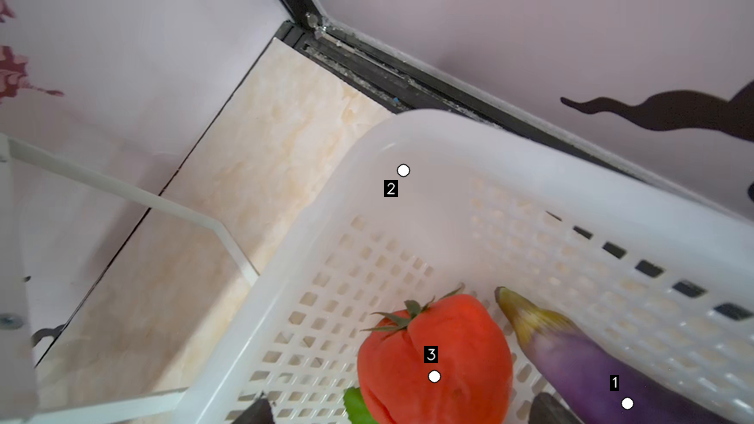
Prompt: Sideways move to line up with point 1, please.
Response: Right 9.5 cm

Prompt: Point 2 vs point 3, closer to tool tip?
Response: Point 3

